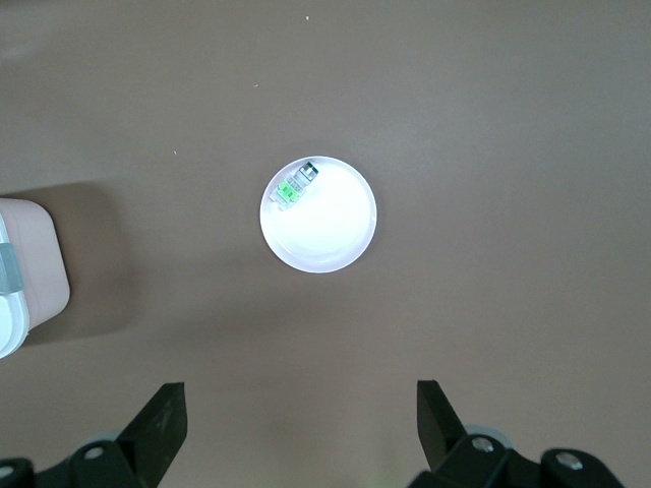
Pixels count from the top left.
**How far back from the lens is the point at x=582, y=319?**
Roughly 65.7 cm.

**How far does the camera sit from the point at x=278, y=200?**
About 62.1 cm.

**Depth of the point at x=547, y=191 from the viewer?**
Maybe 62.9 cm.

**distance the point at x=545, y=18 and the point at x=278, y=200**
They're about 49.5 cm apart.

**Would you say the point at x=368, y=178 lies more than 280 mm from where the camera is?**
yes

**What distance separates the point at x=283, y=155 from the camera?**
Roughly 62.8 cm.

